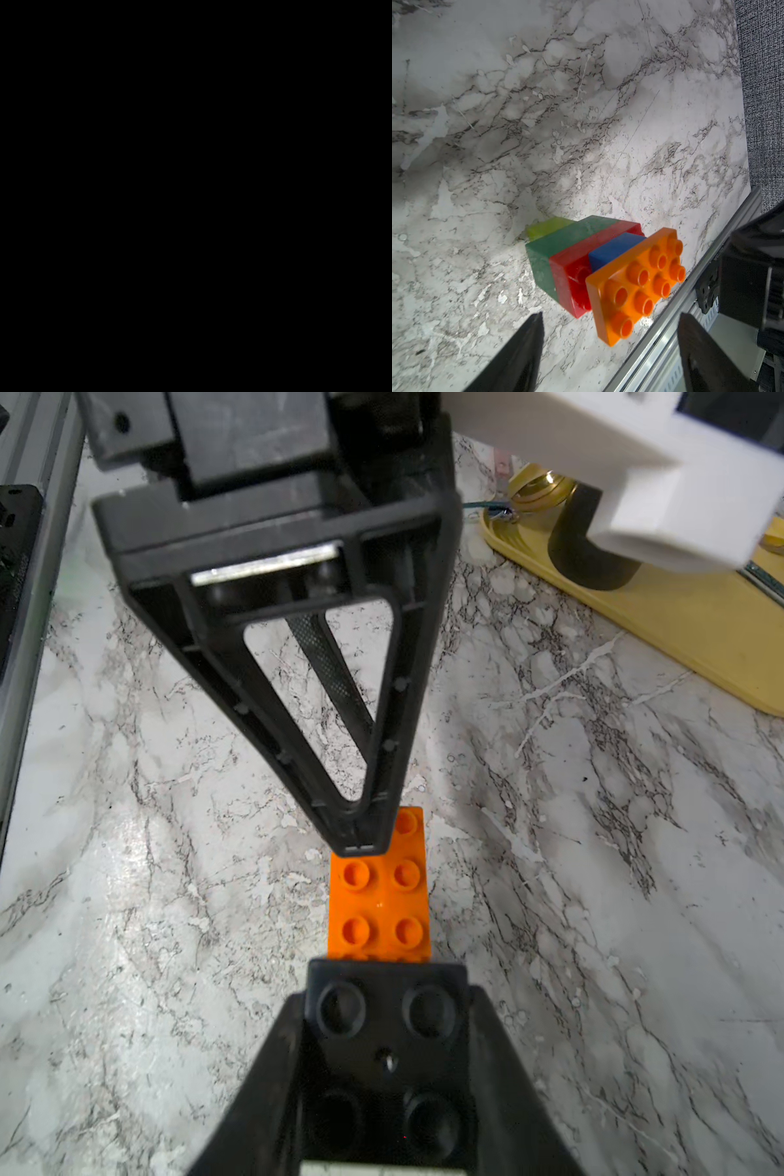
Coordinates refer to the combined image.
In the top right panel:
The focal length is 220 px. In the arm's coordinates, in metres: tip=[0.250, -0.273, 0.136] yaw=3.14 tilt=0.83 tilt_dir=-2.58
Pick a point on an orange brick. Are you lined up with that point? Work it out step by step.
Orange brick: pixel (637, 288)
Going straight down, the gripper lands at: (595, 315)
Gap right in the picture ~ 0.021 m
Gap up in the picture ~ 0.008 m
Picture right, in the arm's axes = (cos(yaw), sin(yaw)) = (cos(3.14), sin(3.14)) = (-1.000, 0.002)
Picture up, in the arm's axes = (-sin(yaw), cos(yaw)) = (-0.002, -1.000)
Move = gap right * picture right + gap up * picture up = 0.021 * (-1.000, 0.002) + 0.008 * (-0.002, -1.000) = (-0.021, -0.008) m
Goal = tip + move = (0.250, -0.273) + (-0.021, -0.008) = (0.229, -0.281) m
Distance to move = sqrt((-0.021)**2 + (-0.008)**2) = 0.022 m
Lined up (within 0.02 m)? 0.022 >= 0.02, so no
